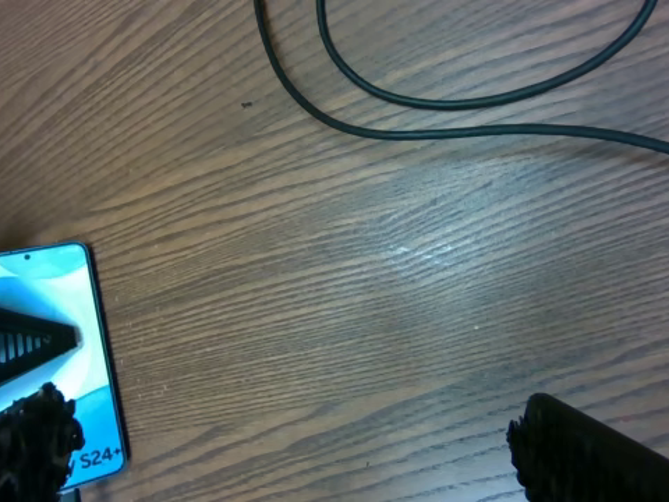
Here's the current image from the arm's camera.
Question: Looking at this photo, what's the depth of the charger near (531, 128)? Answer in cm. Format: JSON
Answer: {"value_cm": 22.0}

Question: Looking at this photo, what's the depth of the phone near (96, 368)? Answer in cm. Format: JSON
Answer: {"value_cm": 29.1}

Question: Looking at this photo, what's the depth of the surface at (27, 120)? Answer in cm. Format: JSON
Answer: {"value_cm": 33.2}

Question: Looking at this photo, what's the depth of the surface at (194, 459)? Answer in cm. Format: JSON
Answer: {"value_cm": 28.1}

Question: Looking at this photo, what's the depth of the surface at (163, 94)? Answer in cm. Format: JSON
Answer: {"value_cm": 29.3}

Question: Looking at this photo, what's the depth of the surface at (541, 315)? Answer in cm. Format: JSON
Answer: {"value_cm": 22.4}

